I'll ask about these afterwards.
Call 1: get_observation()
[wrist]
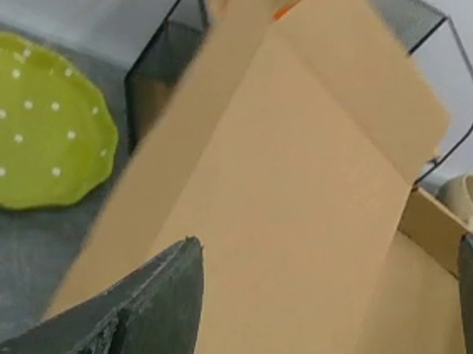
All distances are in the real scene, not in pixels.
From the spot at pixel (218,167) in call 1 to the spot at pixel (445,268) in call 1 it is 30.6 centimetres.
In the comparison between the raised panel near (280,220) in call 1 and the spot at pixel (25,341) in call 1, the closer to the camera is the spot at pixel (25,341) in call 1.
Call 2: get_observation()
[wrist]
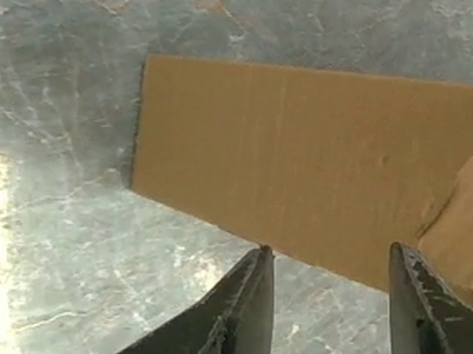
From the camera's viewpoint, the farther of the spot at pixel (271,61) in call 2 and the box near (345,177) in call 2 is the spot at pixel (271,61) in call 2.
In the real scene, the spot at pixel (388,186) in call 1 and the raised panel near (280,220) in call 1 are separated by 10.8 centimetres, point to point.
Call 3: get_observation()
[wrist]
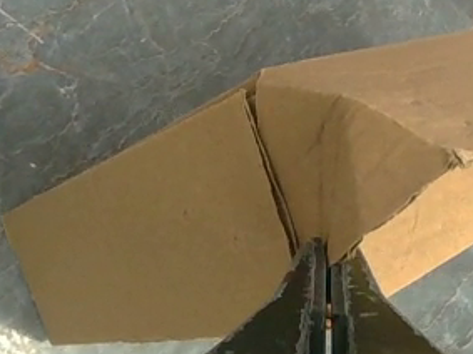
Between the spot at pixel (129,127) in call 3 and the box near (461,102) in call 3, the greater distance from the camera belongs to the spot at pixel (129,127) in call 3.
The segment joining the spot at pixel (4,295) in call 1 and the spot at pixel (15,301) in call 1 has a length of 1.0 centimetres.
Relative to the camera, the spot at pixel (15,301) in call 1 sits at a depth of 54.2 centimetres.
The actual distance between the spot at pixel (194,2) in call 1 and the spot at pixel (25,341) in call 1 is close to 60.4 centimetres.
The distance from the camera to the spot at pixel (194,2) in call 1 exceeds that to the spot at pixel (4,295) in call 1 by 12.5 centimetres.
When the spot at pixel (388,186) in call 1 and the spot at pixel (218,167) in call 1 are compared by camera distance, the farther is the spot at pixel (388,186) in call 1.
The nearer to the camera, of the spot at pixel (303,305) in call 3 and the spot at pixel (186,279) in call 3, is the spot at pixel (303,305) in call 3.
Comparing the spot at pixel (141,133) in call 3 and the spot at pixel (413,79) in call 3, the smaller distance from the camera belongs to the spot at pixel (413,79) in call 3.
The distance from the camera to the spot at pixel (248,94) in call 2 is 23.4 centimetres.
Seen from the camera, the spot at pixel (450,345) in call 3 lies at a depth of 47.4 centimetres.
